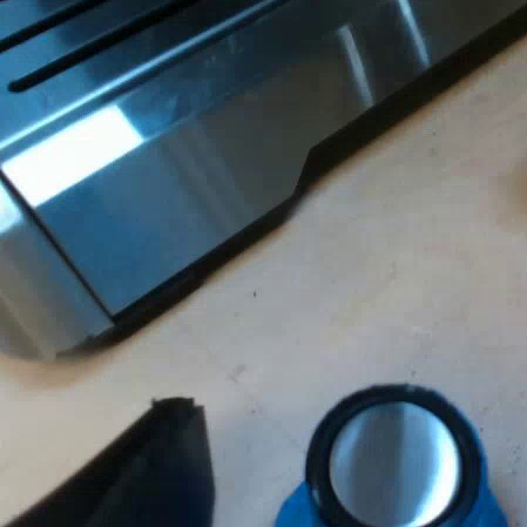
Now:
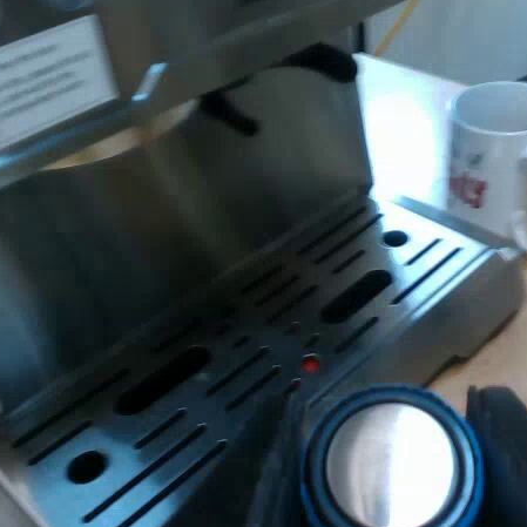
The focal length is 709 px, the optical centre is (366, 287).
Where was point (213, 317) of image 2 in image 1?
out of view
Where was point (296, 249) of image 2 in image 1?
out of view
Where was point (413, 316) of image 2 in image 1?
out of view
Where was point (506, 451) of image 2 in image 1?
on the gripper
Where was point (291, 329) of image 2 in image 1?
out of view
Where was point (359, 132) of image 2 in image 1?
out of view
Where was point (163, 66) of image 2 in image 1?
out of view
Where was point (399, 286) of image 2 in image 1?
out of view
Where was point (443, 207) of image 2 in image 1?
out of view
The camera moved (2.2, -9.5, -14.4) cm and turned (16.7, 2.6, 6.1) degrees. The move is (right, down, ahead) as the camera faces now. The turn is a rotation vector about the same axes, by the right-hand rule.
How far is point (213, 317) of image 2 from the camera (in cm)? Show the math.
Match in image 1: out of view, so can't triangulate
Depth ≈ 40.7 cm
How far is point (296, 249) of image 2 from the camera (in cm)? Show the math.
Match in image 1: out of view, so can't triangulate
Depth ≈ 45.2 cm
